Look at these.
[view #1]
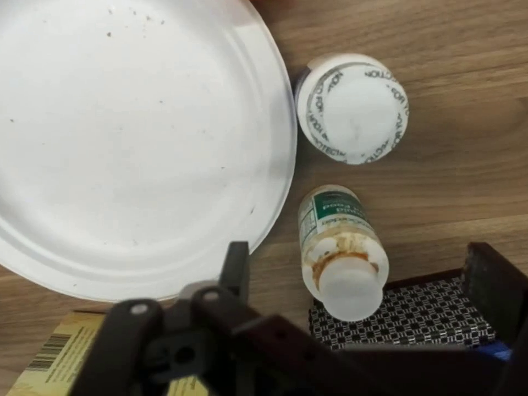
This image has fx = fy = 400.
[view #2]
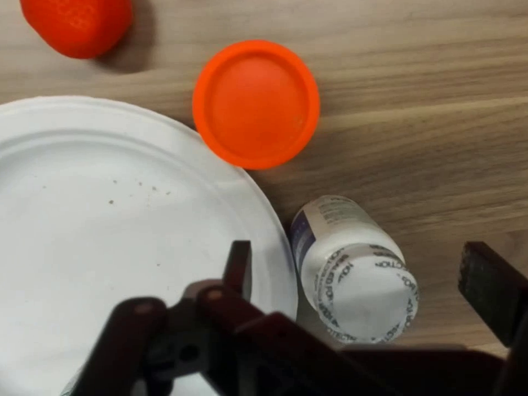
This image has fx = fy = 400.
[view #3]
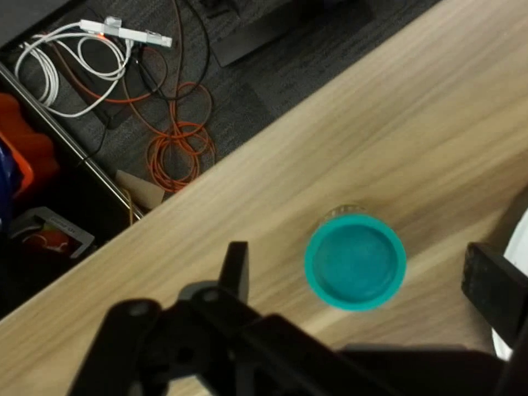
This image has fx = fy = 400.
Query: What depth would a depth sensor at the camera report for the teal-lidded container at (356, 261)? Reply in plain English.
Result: Its depth is about 20.8 cm.
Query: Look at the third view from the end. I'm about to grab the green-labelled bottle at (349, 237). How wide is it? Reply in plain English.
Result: Around 4.0 cm, I'd say.
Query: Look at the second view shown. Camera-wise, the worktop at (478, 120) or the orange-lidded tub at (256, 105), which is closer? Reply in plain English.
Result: Going with the orange-lidded tub.
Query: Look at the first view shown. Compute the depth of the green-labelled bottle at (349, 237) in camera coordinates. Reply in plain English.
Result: It's about 18.9 cm away.
